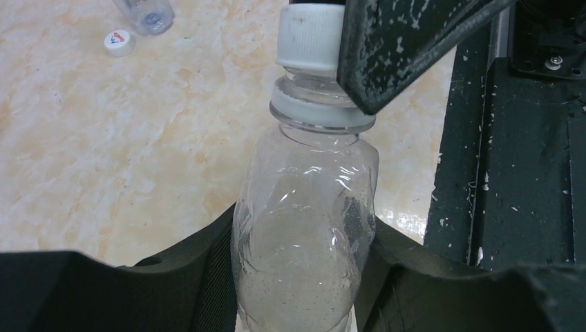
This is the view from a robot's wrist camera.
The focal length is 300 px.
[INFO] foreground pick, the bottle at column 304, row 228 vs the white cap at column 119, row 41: The bottle
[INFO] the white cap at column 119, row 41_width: 1.2 inches
